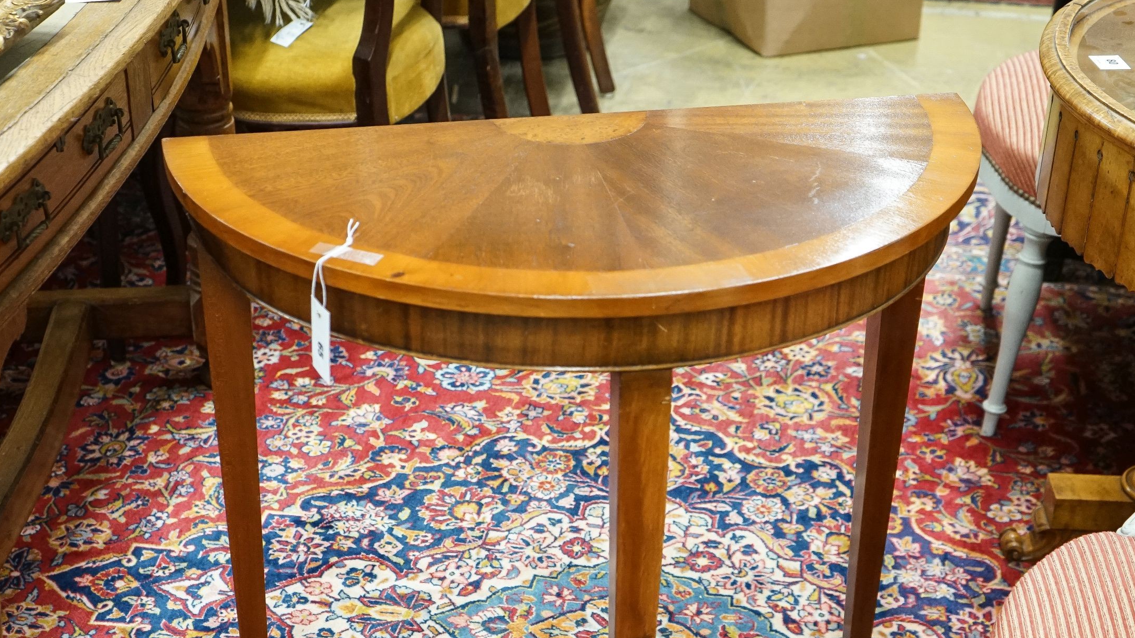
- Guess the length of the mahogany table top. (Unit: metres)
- roughly 0.73 metres
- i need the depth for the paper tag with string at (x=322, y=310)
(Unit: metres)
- roughly 1.83 metres
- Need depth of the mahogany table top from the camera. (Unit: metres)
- roughly 1.92 metres
